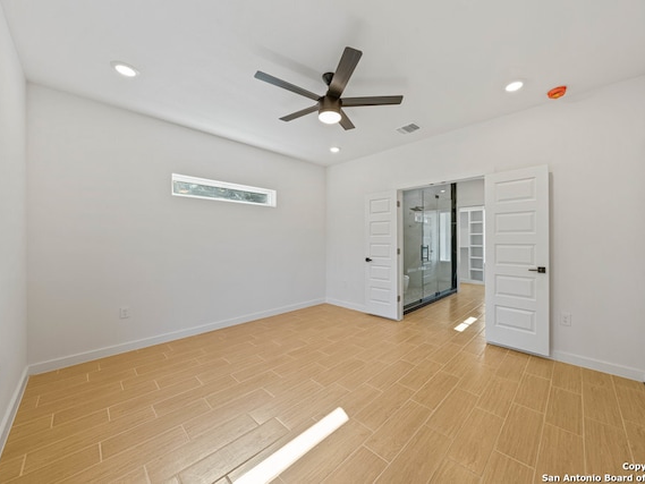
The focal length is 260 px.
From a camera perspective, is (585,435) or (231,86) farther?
(231,86)

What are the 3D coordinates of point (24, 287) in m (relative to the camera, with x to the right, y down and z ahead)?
(-2.75, 0.42, 2.54)

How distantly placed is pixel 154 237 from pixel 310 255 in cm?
257

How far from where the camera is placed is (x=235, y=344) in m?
3.31

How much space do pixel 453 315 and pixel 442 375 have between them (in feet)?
7.10

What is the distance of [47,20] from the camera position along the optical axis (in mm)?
1918

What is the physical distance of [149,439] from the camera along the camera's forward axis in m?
1.76

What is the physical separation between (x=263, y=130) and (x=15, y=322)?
308 cm

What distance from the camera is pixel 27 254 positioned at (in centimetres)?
263

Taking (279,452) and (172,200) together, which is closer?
(279,452)

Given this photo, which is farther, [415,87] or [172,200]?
[172,200]

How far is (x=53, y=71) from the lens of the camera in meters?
2.48

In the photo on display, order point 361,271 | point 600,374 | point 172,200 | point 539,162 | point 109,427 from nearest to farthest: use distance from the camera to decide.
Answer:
point 109,427, point 600,374, point 539,162, point 172,200, point 361,271

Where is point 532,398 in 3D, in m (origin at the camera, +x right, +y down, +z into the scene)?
(1.73, 1.28, 1.99)

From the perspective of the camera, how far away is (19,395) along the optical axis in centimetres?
224

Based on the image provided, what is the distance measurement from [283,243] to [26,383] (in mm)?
3226

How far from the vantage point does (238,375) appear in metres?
2.54

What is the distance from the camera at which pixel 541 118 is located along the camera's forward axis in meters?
2.71

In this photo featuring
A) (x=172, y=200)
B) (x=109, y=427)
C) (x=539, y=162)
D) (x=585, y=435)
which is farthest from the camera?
(x=172, y=200)

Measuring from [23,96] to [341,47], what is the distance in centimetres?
293

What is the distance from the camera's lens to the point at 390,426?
5.77ft

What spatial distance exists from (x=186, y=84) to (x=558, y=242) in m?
4.18

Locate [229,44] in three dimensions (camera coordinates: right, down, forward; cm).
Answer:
(-72, -155, 205)
